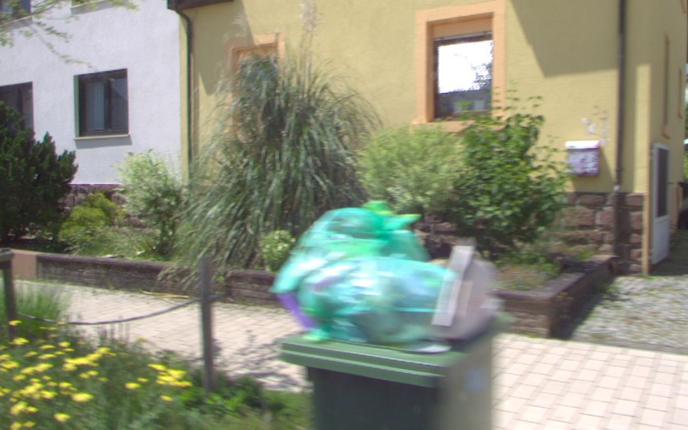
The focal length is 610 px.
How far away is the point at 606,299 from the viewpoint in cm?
657

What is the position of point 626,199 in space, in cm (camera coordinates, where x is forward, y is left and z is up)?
(749, -353, 19)

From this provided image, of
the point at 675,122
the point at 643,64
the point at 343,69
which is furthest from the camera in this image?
the point at 675,122

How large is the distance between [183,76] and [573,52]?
7.19 m

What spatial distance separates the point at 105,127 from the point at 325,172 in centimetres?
761

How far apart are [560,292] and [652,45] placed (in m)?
3.73

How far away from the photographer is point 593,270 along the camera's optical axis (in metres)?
6.70

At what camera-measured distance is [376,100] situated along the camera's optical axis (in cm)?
938

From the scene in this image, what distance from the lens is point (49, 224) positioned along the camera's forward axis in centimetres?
1076

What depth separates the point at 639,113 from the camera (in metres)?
7.43

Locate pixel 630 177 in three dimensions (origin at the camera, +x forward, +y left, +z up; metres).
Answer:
(7.55, -3.62, 0.45)

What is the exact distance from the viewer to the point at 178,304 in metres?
7.28

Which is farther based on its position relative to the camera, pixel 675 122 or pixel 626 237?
pixel 675 122

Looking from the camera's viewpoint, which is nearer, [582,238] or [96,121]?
[582,238]

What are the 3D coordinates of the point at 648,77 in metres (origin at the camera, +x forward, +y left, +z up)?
(7.36, -3.77, 1.63)

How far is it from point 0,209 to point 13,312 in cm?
673

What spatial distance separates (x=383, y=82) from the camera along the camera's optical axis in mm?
9327

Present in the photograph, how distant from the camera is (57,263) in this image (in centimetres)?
908

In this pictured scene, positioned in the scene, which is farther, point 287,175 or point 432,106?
point 432,106

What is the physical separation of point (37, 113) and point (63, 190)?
14.1 ft

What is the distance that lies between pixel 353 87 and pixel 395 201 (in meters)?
3.34

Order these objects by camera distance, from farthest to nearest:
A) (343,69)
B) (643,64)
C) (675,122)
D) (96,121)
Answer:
1. (96,121)
2. (675,122)
3. (343,69)
4. (643,64)

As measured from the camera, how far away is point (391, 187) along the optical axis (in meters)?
6.83
